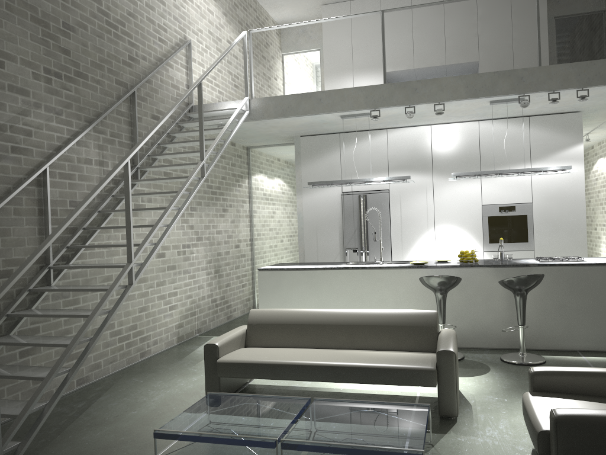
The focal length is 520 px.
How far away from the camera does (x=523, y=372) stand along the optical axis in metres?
5.10

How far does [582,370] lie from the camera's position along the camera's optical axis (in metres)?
3.27

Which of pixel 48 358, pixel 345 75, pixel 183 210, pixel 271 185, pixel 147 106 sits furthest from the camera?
pixel 345 75

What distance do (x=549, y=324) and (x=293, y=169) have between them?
5.02 meters

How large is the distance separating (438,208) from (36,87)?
5656 millimetres

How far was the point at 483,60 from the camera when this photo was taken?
32.3 ft

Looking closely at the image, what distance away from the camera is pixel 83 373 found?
5.22 m

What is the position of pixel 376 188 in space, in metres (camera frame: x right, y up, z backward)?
(1.17, 0.61, -8.31)

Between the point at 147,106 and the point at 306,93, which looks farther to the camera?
the point at 306,93

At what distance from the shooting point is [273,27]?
718 centimetres

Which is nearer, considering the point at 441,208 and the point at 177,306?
the point at 177,306

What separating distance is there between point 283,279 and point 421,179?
2858 mm

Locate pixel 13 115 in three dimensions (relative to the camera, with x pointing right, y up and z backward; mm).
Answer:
(-2481, 956, -4495)

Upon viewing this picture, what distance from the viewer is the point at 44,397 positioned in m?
4.72

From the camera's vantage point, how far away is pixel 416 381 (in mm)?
3948

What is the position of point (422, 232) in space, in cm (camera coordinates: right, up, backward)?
(185, -8, -812)

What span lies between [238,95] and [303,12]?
3.03 m

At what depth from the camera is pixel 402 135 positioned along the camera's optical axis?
819cm

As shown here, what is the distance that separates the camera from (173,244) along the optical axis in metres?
6.98

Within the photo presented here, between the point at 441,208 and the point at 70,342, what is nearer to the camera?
the point at 70,342

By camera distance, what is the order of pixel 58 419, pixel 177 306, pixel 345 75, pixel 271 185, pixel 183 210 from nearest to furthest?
pixel 58 419 → pixel 183 210 → pixel 177 306 → pixel 271 185 → pixel 345 75

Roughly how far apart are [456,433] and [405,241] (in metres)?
4.67

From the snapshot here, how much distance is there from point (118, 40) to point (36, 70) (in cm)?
143
